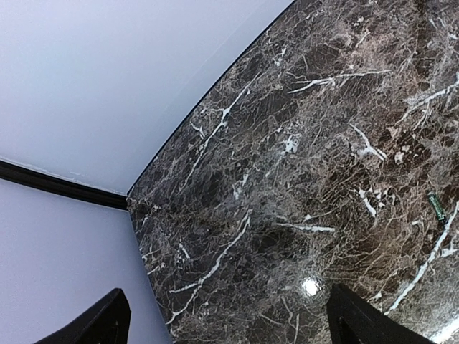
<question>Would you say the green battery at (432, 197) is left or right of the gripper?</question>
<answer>For alignment with the green battery at (432, 197), the direction of travel is right.</answer>
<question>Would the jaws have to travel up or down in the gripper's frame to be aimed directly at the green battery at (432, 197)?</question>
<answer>To aim directly at the green battery at (432, 197), the end effector must shift, in its own frame, down.</answer>
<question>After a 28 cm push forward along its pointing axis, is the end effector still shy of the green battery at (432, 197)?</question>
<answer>nope</answer>
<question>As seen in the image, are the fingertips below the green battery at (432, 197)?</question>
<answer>Yep.</answer>
